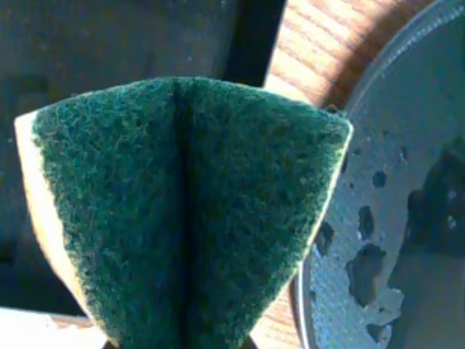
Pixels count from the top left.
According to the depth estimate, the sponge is 3 inches from the camera.
